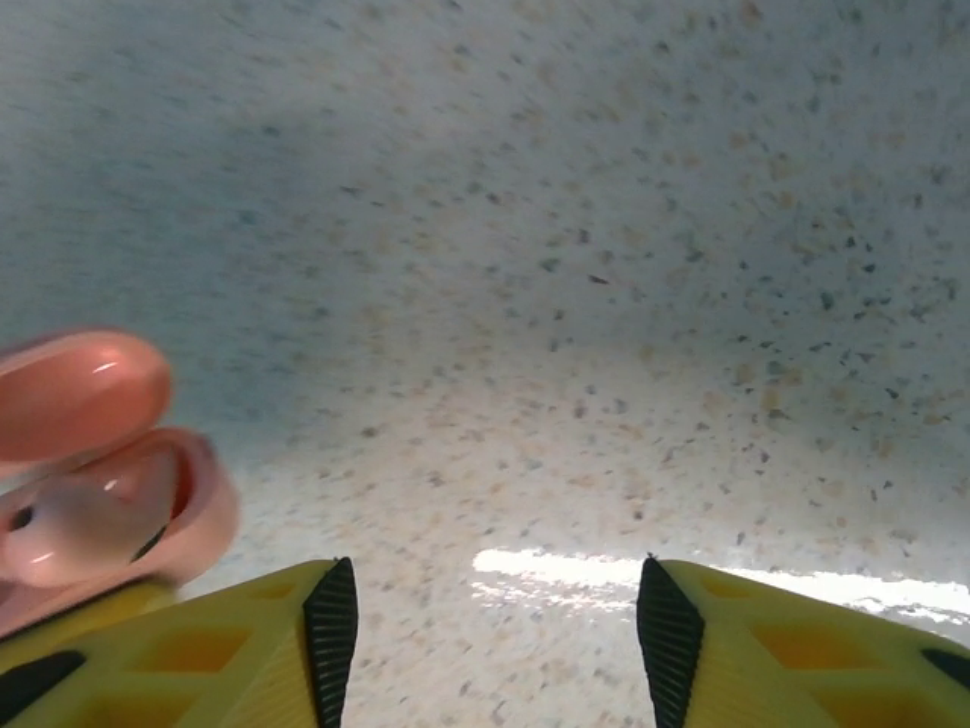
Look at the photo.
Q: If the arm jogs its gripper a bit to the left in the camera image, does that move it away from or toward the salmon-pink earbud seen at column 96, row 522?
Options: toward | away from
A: toward
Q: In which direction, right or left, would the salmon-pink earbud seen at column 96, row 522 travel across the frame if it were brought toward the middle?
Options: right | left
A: right
